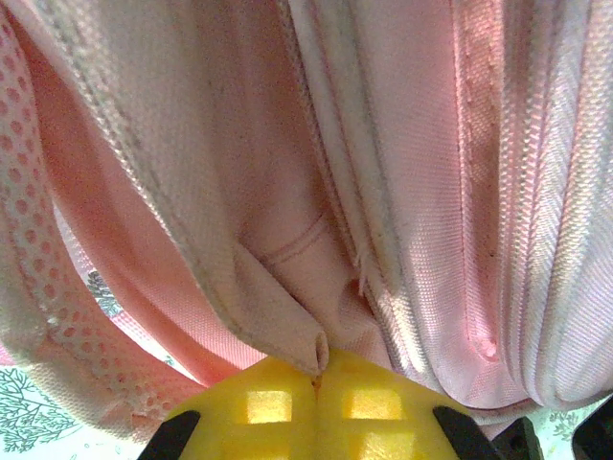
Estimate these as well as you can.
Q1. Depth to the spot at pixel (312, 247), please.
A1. 9.0 centimeters

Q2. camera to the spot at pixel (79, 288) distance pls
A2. 8.4 centimeters

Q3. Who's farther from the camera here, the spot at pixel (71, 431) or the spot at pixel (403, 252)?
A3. the spot at pixel (71, 431)

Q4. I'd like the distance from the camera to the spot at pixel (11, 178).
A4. 7.1 centimeters

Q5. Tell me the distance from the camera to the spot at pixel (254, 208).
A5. 8.6 centimeters

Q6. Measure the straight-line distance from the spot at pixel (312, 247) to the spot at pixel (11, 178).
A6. 6.3 centimeters

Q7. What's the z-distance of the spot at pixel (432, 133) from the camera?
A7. 8.2 centimeters

